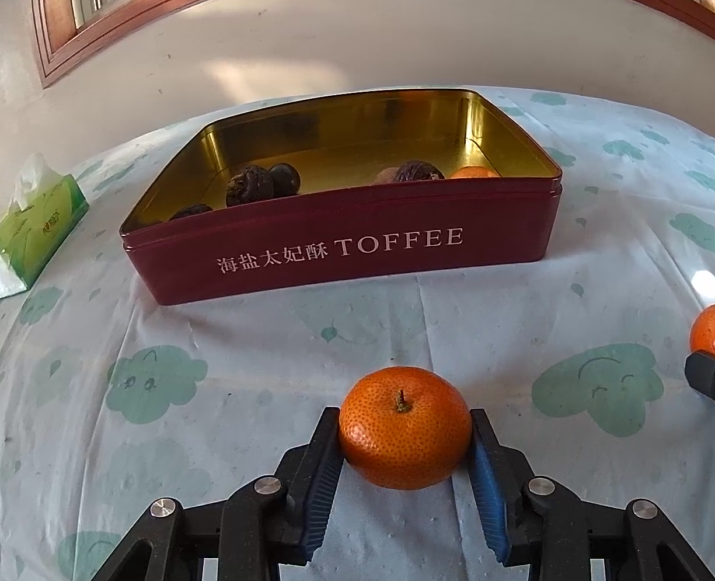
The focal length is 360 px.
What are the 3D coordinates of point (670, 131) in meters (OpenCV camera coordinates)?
(0.476, -0.272, 0.362)

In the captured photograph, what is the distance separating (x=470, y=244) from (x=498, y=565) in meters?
0.141

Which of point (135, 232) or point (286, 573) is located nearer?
point (286, 573)

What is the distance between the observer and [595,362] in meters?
0.130

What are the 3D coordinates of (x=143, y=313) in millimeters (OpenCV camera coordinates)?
(-130, 10, 189)

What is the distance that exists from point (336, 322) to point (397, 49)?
0.550 metres

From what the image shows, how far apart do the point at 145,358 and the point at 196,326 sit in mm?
35

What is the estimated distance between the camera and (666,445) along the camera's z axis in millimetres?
95

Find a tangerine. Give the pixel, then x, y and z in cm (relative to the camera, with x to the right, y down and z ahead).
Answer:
(404, 435), at (1.2, 3.9, 9.1)

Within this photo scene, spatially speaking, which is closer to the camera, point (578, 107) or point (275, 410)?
point (275, 410)

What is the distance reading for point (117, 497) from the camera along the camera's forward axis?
0.112m

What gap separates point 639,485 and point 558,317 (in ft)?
0.283

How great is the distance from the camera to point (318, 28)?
1.601 feet

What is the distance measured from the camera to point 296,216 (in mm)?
156

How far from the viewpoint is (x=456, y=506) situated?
101 mm

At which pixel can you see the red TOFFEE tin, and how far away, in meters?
(342, 246), 0.169 meters

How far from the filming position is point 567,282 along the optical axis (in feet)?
0.537

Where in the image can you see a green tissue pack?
(32,229)

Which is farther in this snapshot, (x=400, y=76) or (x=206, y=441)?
(x=400, y=76)

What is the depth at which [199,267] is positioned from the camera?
17.3cm
